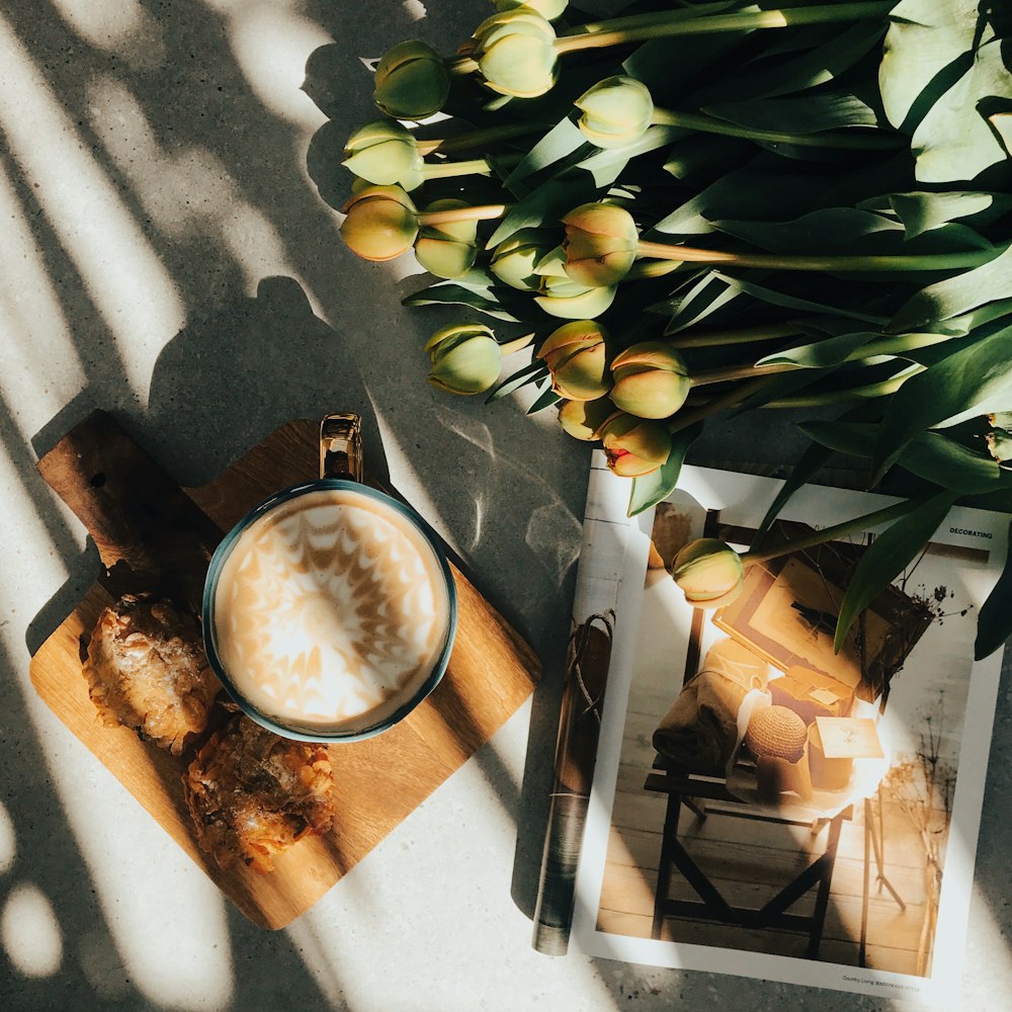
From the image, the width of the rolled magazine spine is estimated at 21 mm.
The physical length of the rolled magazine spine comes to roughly 273 mm.
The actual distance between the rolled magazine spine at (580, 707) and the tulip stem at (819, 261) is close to 287 mm.
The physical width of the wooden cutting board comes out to 221 mm.
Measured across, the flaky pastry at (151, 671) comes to 66 mm.
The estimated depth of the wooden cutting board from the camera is 752 mm.
